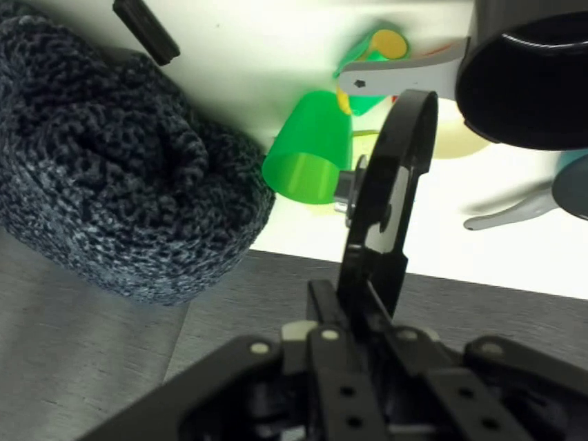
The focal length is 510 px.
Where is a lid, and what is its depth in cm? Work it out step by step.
Position in the image: (374, 259)
Edges: (366, 288), (411, 90)
Apparent size = sqrt((411 - 366)**2 + (288 - 90)**2) = 203 px
Real size ~ 6.8 cm
Distance from the camera = focal length * real size / apparent size = 510 * 6.8 / 203 = 17.1 cm
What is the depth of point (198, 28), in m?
0.431
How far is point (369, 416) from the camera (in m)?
0.091
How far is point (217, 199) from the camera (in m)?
0.443
